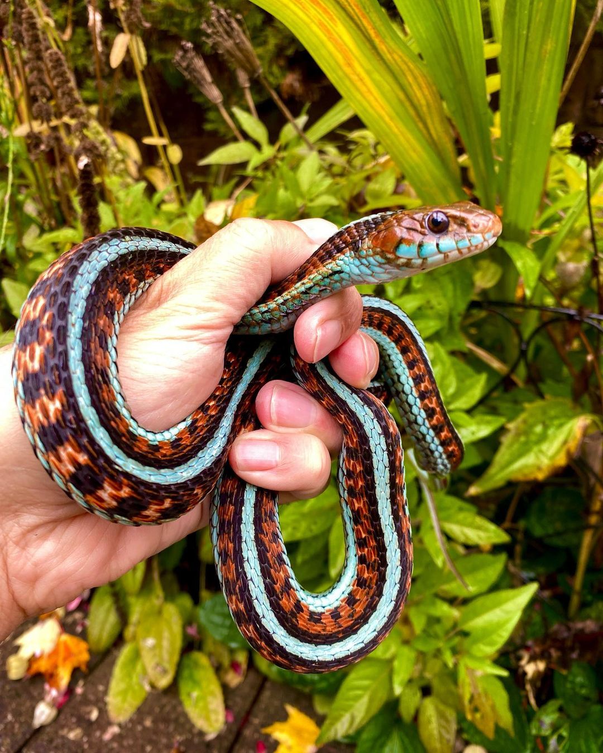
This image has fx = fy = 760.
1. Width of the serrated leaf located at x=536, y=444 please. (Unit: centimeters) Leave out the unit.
2.8
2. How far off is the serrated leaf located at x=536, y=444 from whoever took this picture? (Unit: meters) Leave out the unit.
0.326
